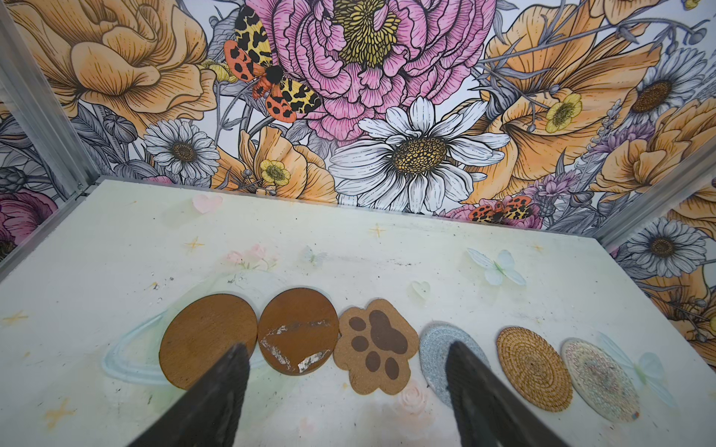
Question: The tan weave is the target. How far do I shift sideways and vertically to align, in cm? Number only. Positive means right and up.
Answer: (28.1, -27.1)

Question: After a 13cm push forward along its pointing axis, is the end effector still shy of the grey-blue round?
Answer: yes

Question: Is the grey-blue round leftwards compared to the claw?
Answer: no

Question: Tell me the along-axis distance from the gripper's tips to the tan weave. Give it in cm. Number only.
Answer: 17.5

